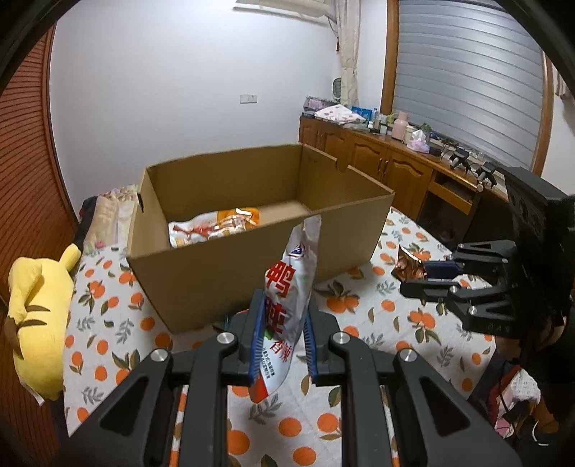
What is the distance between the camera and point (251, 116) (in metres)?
1.894

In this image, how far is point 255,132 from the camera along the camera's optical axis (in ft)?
6.602

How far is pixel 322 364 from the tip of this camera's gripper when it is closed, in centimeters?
6.4

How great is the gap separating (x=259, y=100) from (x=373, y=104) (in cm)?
109.2

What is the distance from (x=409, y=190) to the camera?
50.86 inches

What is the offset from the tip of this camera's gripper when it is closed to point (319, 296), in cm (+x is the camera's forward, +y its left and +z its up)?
(14.6, -4.4, -4.0)

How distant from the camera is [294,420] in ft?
0.502

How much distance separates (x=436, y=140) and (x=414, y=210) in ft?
2.120

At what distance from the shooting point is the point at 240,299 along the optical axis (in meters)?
0.228

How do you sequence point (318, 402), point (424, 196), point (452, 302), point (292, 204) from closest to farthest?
point (452, 302) < point (318, 402) < point (292, 204) < point (424, 196)

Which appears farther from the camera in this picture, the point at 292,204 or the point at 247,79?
the point at 247,79

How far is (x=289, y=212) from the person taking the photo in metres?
0.432

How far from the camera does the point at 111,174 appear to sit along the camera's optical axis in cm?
148.7

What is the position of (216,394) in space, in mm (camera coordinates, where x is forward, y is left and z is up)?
(50, 20, -45)

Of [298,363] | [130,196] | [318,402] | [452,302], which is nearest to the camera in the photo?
[452,302]

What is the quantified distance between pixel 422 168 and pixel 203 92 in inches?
72.07

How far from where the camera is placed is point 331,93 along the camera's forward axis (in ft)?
6.865

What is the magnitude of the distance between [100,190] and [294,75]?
7.215ft

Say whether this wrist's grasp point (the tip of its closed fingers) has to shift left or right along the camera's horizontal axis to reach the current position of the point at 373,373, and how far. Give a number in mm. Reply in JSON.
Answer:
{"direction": "right", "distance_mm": 29}

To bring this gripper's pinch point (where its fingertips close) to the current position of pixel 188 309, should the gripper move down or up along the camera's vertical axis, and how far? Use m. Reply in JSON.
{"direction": "down", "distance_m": 0.037}

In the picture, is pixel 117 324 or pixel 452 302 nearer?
pixel 452 302

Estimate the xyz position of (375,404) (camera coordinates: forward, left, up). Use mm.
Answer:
(46, -25, -47)

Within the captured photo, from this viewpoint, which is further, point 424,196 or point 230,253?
point 424,196

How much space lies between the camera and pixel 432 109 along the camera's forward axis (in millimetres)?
1264

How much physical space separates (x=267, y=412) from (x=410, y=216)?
1.513 meters

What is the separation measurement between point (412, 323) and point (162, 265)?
0.293 metres

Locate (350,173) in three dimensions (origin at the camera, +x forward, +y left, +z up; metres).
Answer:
(0.323, -0.100, 0.101)
